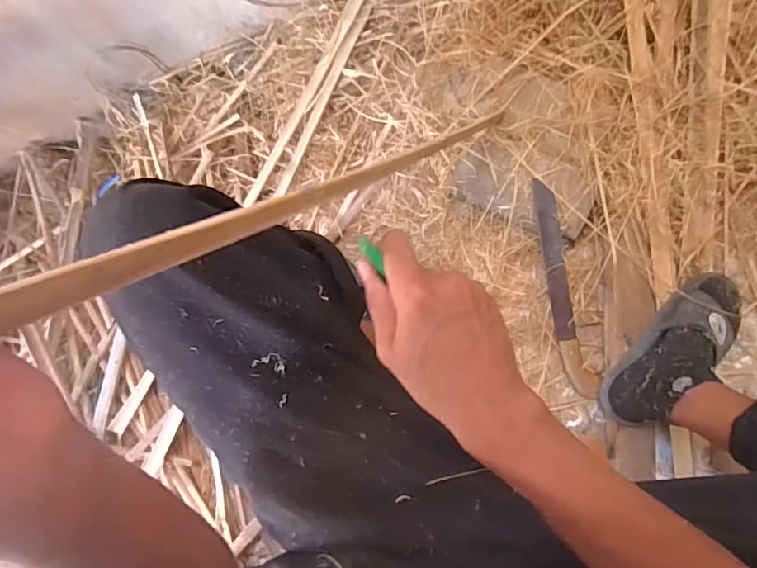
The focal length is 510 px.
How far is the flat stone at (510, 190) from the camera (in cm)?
75.4
